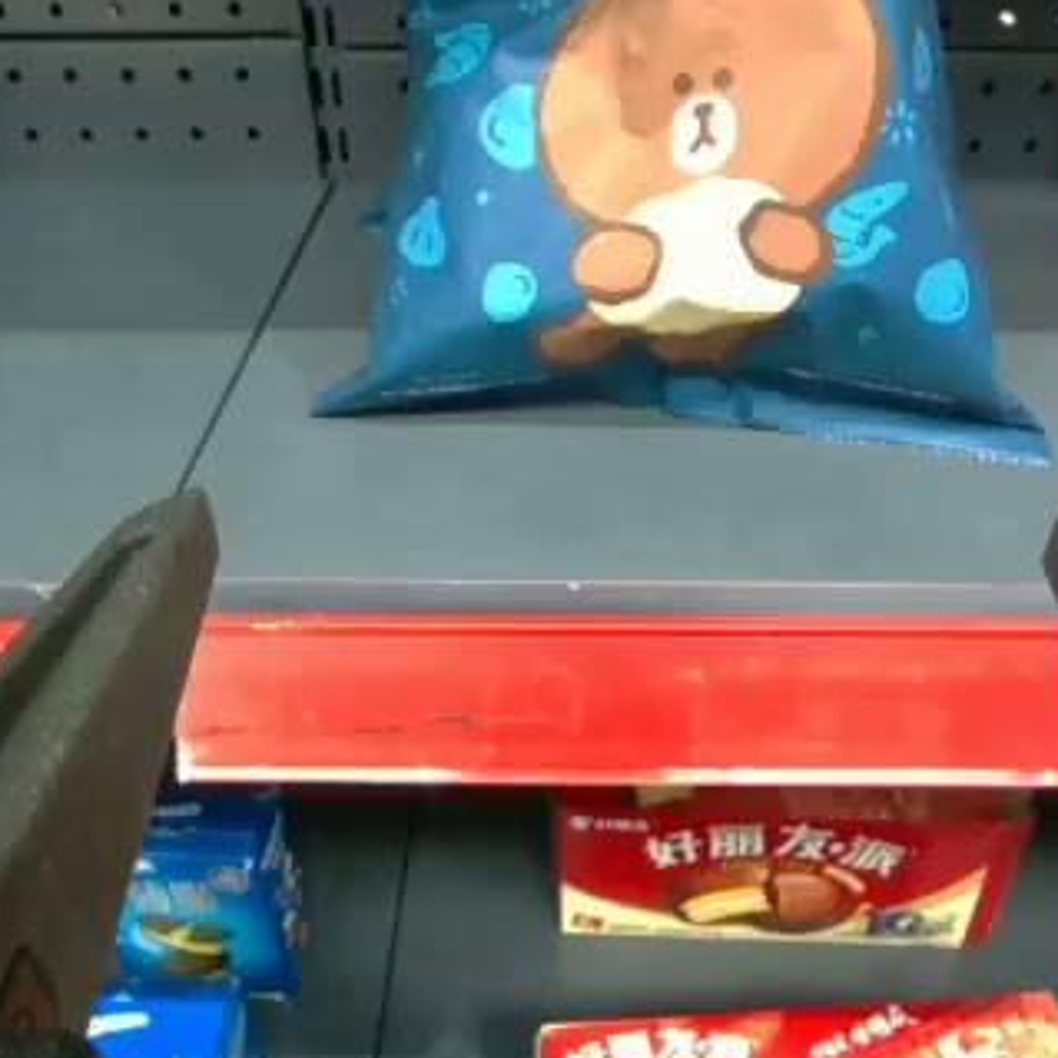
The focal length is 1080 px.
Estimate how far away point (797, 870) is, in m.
0.603
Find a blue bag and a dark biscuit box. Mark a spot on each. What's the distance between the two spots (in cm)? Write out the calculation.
Blue bag: at (681, 237), depth ~ 27.1 cm
Dark biscuit box: at (880, 867), depth ~ 59.8 cm
Difference across the image ~ 28.9 cm
Depth difference = 59.8 - 27.1 = 32.7 cm
Distance = sqrt(difference across the image**2 + depth difference**2) = sqrt(28.9**2 + 32.7**2) = 43.6 cm
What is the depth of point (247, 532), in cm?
27.8
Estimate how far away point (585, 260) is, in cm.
27.5
